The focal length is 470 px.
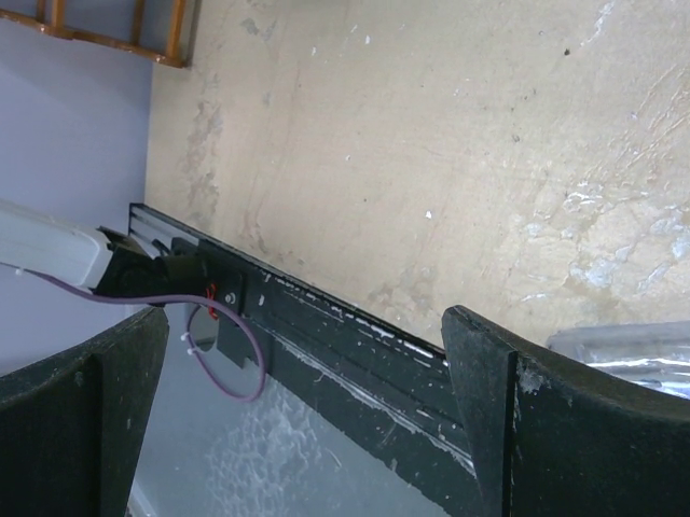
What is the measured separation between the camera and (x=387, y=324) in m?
0.41

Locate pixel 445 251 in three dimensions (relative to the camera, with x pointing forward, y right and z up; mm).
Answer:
(359, 75, 5)

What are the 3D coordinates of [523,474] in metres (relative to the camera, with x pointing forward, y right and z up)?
(0.097, 0.036, -0.044)

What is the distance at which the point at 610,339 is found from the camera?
281 millimetres

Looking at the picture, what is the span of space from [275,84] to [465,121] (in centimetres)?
24.3

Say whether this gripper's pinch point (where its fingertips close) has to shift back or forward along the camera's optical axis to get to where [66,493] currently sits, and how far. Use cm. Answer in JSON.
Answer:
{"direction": "back", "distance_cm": 6.6}

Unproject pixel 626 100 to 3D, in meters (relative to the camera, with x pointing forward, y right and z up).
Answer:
(0.271, 0.156, 0.088)

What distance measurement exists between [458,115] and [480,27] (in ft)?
0.20

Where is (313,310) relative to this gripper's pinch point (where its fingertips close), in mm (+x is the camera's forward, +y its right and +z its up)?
(320, -19, -35)

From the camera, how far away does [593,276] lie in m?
0.29

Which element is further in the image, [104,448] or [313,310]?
[313,310]

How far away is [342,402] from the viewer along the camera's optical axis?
17.10 inches

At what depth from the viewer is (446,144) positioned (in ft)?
1.16

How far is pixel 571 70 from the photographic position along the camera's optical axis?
11.42 inches

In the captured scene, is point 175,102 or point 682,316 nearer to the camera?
point 682,316

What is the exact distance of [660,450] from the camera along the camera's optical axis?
60 millimetres

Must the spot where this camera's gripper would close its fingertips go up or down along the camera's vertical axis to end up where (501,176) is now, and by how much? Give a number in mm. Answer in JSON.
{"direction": "up", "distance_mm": 74}

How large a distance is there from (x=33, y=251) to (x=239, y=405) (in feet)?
0.96

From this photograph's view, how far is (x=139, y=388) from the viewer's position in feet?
0.39

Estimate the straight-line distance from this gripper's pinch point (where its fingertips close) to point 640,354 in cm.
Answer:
21.9

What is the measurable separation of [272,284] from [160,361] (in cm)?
37.9

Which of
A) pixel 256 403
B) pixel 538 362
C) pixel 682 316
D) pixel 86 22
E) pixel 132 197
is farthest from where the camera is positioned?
pixel 132 197

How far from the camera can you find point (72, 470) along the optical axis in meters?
0.09

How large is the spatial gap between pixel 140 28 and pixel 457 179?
644 millimetres

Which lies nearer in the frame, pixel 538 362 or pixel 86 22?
pixel 538 362

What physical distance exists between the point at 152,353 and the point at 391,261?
0.28 meters

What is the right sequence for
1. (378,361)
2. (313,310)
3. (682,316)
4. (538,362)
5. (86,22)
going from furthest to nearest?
(86,22)
(313,310)
(378,361)
(682,316)
(538,362)
